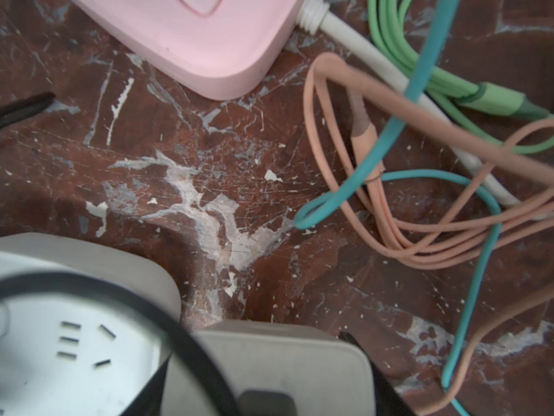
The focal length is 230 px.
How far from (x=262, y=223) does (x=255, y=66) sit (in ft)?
0.22

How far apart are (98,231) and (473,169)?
0.620ft

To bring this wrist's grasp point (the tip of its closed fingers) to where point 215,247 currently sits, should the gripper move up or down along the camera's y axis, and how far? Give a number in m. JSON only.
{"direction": "up", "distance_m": 0.031}

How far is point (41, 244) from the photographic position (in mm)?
96

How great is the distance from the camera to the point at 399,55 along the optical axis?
0.11m

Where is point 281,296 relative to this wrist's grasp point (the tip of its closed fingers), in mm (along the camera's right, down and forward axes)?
(9, -6, 35)

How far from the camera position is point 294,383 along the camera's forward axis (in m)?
0.06

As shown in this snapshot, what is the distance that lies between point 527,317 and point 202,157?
203 millimetres

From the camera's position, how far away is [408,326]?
5.44 inches

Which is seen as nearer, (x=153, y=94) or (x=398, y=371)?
(x=153, y=94)

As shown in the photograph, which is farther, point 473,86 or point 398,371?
point 398,371

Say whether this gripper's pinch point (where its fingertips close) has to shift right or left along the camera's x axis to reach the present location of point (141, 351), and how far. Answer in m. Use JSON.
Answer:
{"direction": "left", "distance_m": 0.048}

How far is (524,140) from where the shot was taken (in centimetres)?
12.9

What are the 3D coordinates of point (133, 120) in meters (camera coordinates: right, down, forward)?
(-0.070, -0.040, 0.110)

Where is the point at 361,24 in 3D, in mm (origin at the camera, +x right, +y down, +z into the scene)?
(40, -82, 116)

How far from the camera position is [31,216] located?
11.0 cm

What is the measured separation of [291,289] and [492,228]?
0.10 metres

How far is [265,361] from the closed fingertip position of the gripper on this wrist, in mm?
34

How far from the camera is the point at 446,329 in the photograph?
141 mm

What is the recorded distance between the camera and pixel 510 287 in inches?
5.57

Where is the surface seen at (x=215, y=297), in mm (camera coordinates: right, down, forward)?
(-33, 46, 125)

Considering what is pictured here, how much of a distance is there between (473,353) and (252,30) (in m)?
0.20

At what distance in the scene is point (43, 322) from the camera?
0.282ft

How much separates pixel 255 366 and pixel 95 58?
0.456 feet

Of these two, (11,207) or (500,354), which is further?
(500,354)
